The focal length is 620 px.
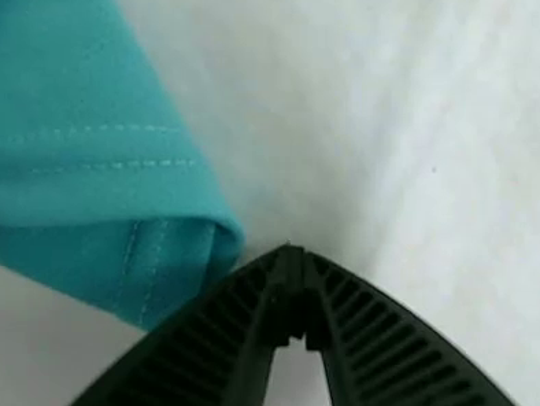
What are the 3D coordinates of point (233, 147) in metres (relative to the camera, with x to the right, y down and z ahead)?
(-0.008, -0.012, 0.134)

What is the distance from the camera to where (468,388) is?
0.087m

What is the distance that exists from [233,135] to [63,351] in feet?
0.215

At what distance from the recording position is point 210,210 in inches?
4.90

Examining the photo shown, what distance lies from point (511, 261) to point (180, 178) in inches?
2.80

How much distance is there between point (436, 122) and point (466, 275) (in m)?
0.035

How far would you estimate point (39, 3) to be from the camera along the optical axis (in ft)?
0.381

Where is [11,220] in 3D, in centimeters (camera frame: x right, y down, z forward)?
(-4.9, 0.3, 12.4)

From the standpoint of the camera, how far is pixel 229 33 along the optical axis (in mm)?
126

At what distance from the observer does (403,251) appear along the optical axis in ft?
0.440

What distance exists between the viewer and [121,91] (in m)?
0.119

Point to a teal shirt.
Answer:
(21, 124)

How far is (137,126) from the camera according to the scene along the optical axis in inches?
4.71

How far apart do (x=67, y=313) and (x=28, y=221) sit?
0.032m

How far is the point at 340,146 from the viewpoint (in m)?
0.128
